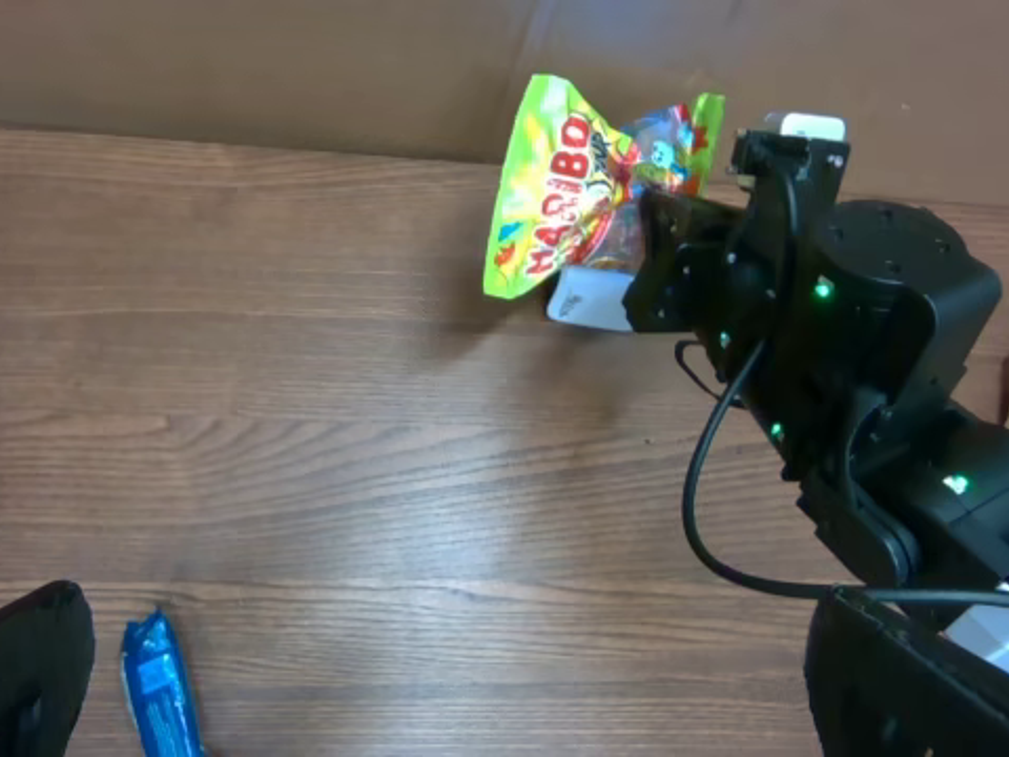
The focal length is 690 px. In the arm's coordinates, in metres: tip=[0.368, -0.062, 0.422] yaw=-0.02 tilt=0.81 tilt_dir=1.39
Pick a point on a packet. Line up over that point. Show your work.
Packet: pixel (581, 169)
Going straight down, the gripper lands at: (341, 623)
Offset right in the picture ≈ 0.134 m
Offset up in the picture ≈ 0.286 m
Picture right, in the arm's axes = (cos(yaw), sin(yaw)) = (cos(-0.02), sin(-0.02)) = (1.000, -0.020)
Picture up, in the arm's axes = (-sin(yaw), cos(yaw)) = (0.020, 1.000)
Move = offset right * picture right + offset up * picture up = 0.134 * (1.000, -0.020) + 0.286 * (0.020, 1.000) = (0.140, 0.283) m
New position = tip + move = (0.368, -0.062) + (0.140, 0.283) = (0.508, 0.221) m
Distance to move = sqrt(0.140^2 + 0.283^2) = 0.316 m
Lined up already (within 0.02 m)? 0.316 >= 0.02, so no
